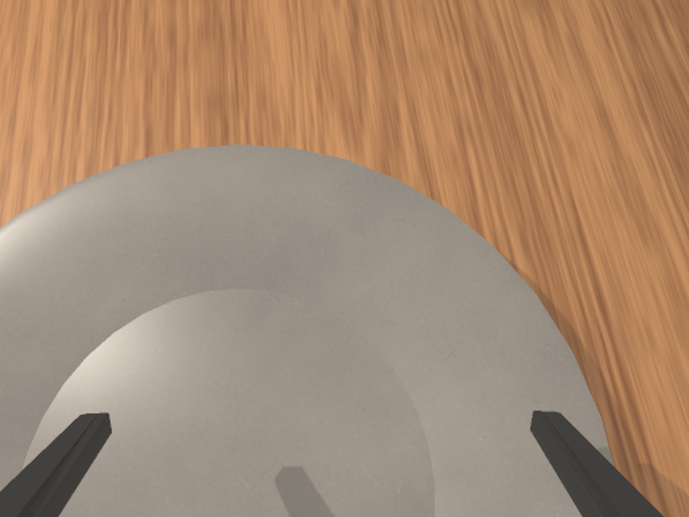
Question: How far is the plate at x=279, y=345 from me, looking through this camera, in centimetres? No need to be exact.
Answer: 14cm

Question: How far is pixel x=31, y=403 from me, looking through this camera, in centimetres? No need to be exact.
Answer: 14cm

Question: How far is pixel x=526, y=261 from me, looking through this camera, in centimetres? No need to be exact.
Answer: 15cm

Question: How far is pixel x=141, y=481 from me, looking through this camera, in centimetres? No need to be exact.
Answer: 13cm

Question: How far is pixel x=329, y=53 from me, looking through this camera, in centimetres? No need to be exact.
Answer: 18cm

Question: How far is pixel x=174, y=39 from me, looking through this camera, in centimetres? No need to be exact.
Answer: 19cm

